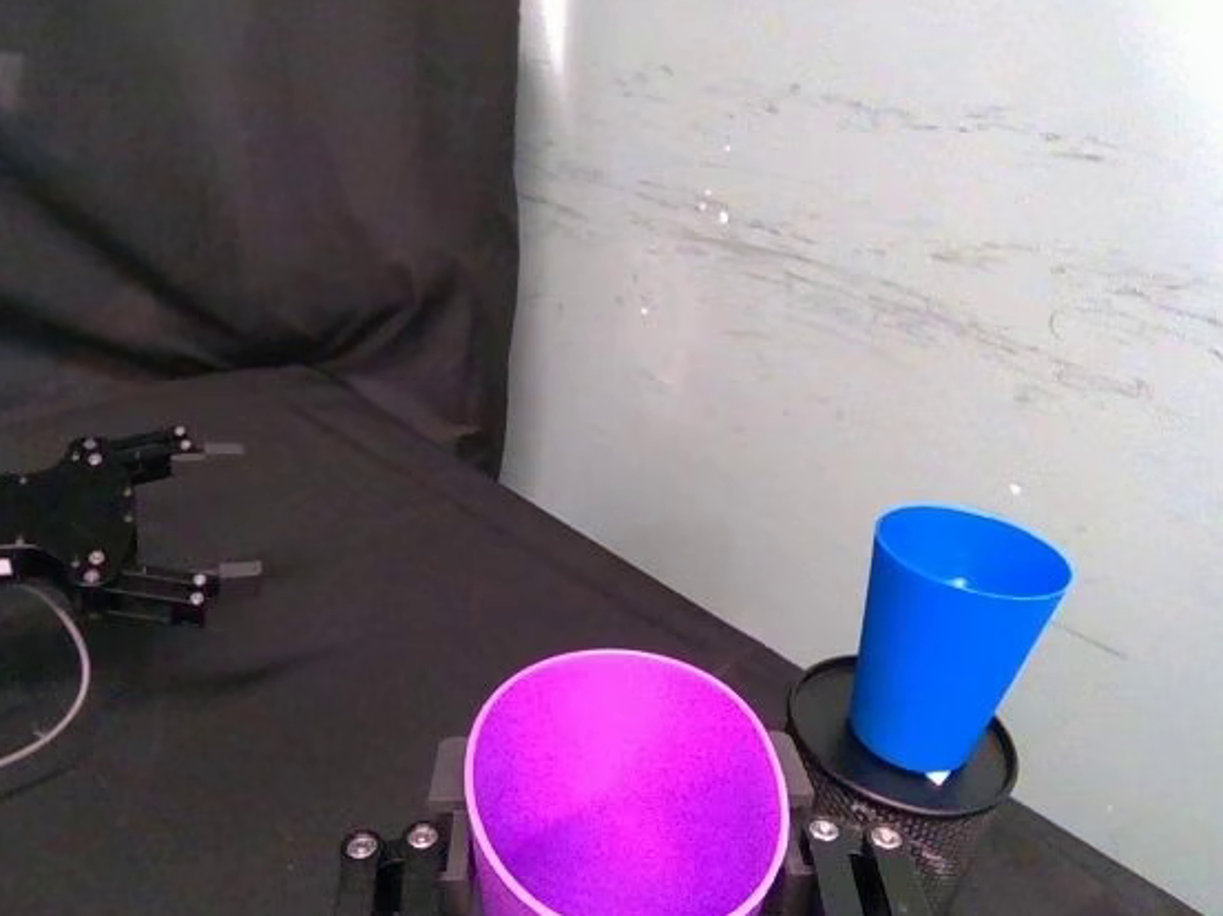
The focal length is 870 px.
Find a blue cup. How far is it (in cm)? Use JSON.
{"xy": [983, 625], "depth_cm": 27.1}
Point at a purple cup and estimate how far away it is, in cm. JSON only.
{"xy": [624, 779], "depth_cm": 16.8}
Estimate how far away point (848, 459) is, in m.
0.757
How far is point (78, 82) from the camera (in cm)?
65.8
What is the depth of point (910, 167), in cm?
65.1
